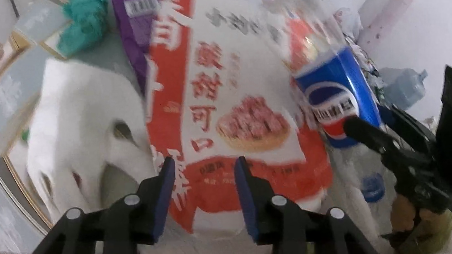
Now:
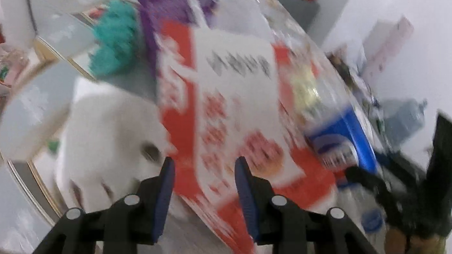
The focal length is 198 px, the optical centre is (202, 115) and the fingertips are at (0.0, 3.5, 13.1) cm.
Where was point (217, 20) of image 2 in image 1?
out of view
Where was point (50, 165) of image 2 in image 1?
[23, 156]
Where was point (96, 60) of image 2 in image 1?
[64, 39]
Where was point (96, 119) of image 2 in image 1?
[65, 99]
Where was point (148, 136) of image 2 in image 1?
[118, 113]
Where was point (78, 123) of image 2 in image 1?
[46, 106]
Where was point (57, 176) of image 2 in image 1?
[29, 166]
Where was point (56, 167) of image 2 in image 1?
[27, 157]
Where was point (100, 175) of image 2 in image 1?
[69, 160]
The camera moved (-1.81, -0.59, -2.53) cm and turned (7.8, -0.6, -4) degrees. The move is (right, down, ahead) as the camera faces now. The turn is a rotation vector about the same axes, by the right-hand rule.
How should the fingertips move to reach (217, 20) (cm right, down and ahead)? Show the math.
Match in image 1: out of view, so can't triangulate
Estimated depth ~ 22.9 cm
Right of the camera ~ 1.9 cm
Down from the camera ~ -12.1 cm
From the fingertips = (right, down, depth) - fingertips = (1.9, -12.1, 22.9) - (0.0, 3.5, 13.1) = (1.9, -15.6, 9.8) cm
Between the fingers? no
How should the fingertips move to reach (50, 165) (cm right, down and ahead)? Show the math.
Match in image 1: (23, 156)
Lens distortion: too large to triangulate
Estimated depth ~ 14.7 cm
Right of the camera ~ -14.8 cm
Down from the camera ~ 4.8 cm
From the fingertips = (right, down, depth) - fingertips = (-14.8, 4.8, 14.7) - (0.0, 3.5, 13.1) = (-14.8, 1.3, 1.6) cm
Between the fingers? no
